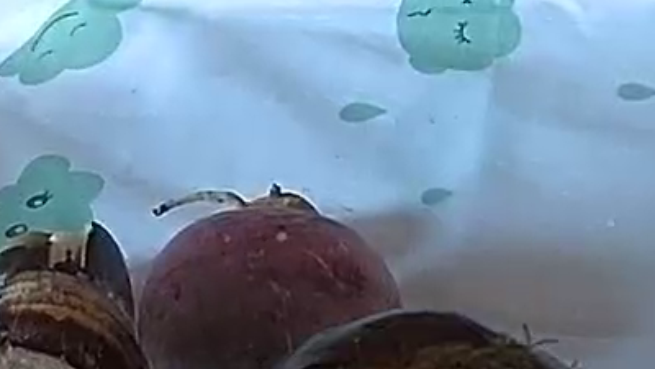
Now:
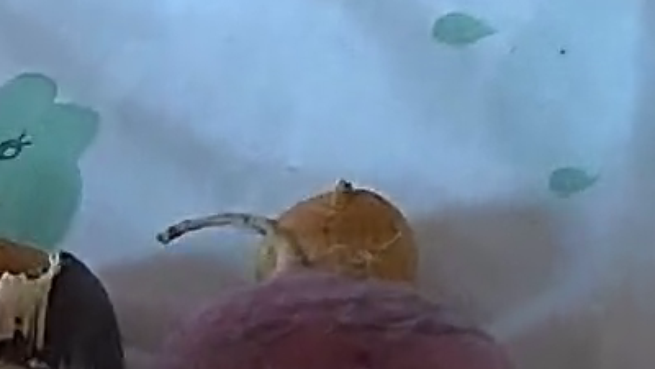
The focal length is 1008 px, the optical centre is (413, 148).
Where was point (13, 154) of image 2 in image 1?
[41, 204]
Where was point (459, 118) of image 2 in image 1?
[358, 165]
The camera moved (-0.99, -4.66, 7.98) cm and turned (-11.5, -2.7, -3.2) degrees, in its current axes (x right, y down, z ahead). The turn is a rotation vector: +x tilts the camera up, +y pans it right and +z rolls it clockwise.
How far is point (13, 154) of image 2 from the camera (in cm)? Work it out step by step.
Same point in image 1: (41, 204)
Lens distortion: too large to triangulate
Depth by eye: about 19.9 cm
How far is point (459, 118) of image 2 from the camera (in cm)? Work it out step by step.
Same point in image 1: (358, 165)
Lens distortion: small
Corrected for the turn = (358, 165) rotated by (11.5, 2.7, 3.2) degrees = (410, -41)
Shift in y = -41 - 118 = -159 px
Pixels from centre = -41 - 148 = -189 px
Depth = (focal length * move down - pixels from centre * move ahead) / shift = (1008 * (-4.66) - (-189) * 7.98) / (-159) = (-4697.28 - (-1508.22)) / (-159) = -3189.06 / (-159) = 20.1 cm
